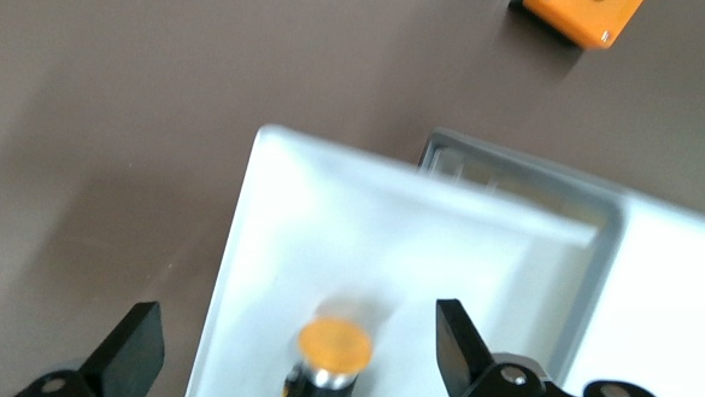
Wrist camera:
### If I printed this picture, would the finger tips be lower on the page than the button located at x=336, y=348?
no

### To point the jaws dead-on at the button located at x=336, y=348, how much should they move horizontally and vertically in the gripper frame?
right by 1.5 cm / down by 6.3 cm

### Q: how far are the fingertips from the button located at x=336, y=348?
10.3 cm

